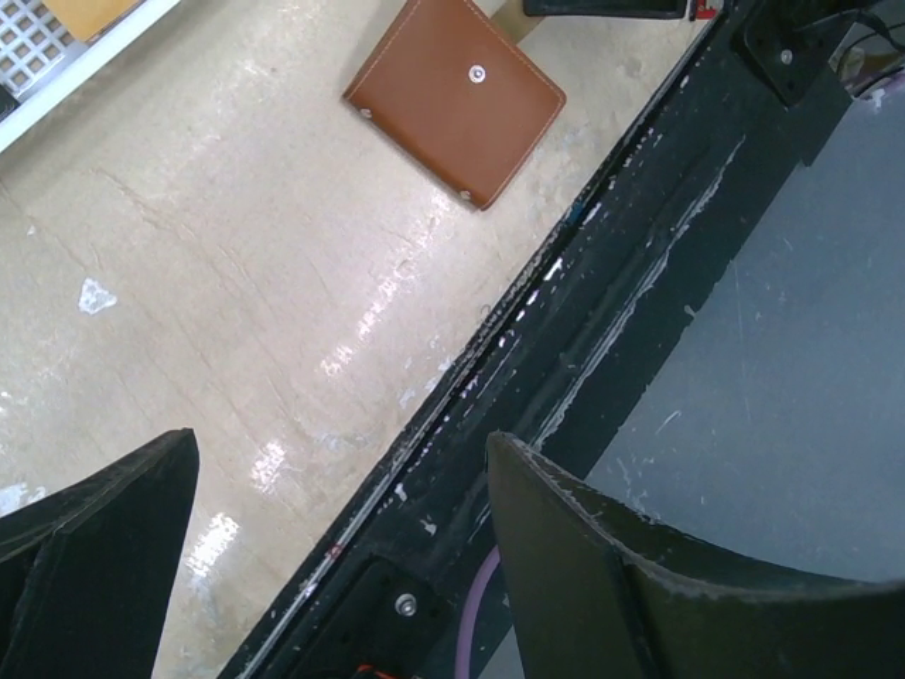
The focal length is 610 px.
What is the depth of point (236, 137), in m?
0.315
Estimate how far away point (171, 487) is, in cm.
12.8
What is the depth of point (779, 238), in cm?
43.7
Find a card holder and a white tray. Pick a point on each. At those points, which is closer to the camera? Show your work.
Card holder: pixel (451, 91), depth: about 33.3 cm
White tray: pixel (10, 31), depth: about 27.4 cm
Comparison: 27.4 < 33.3
Closer to the camera: white tray
